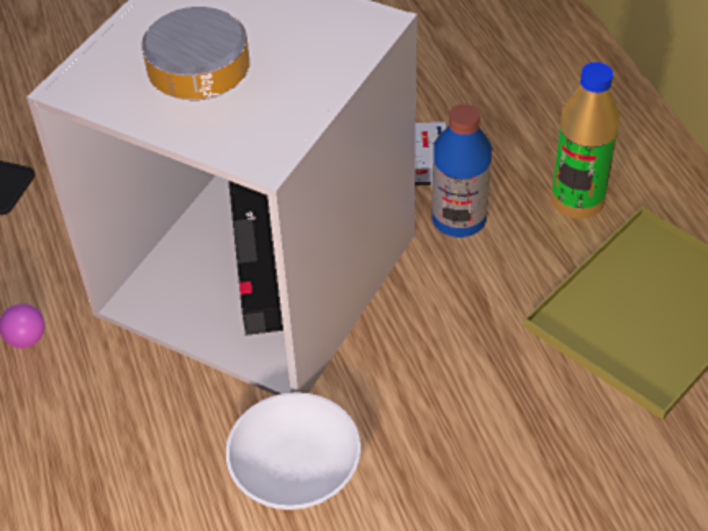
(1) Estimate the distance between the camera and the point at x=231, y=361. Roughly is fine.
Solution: Somewhere near 117cm.
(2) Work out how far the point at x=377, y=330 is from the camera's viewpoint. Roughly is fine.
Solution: Approximately 119cm.
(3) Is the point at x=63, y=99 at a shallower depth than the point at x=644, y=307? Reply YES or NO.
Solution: YES.
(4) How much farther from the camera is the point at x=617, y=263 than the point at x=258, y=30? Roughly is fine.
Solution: By about 19cm.
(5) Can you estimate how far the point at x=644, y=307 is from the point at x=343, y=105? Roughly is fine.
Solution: It's about 40cm.
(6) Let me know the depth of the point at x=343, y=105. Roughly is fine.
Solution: The depth is 98cm.
